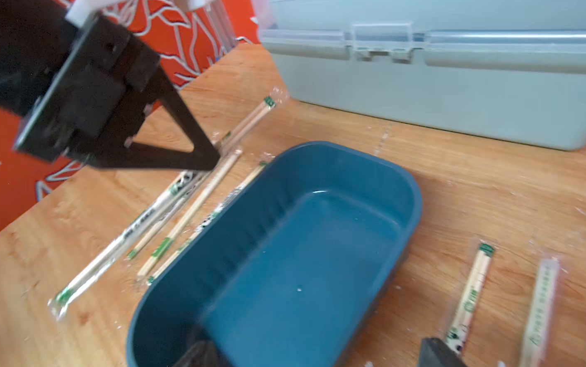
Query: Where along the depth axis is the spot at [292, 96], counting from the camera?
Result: 49.7 centimetres
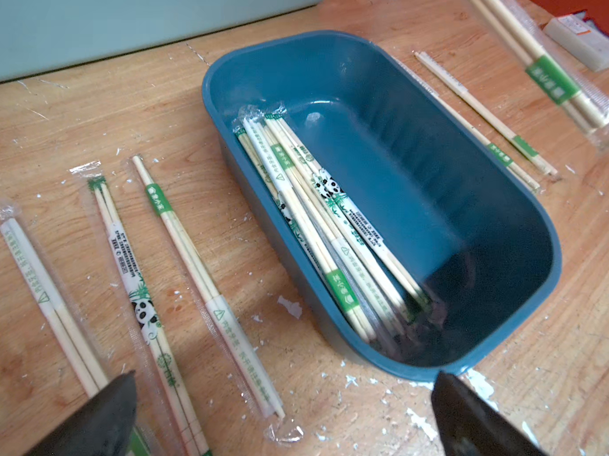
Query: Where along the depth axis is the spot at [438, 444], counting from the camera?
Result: 19.0 centimetres
